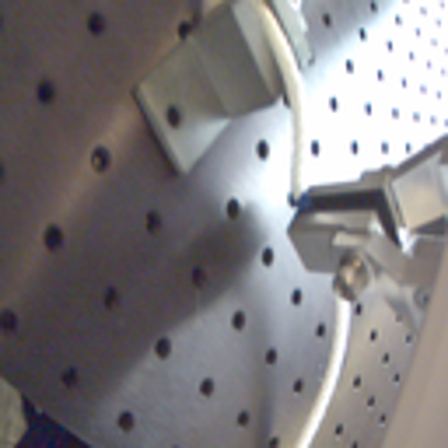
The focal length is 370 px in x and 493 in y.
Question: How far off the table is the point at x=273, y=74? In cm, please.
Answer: 2.9

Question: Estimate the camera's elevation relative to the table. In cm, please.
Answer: 11.6

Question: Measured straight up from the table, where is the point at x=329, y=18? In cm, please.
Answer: 0.0

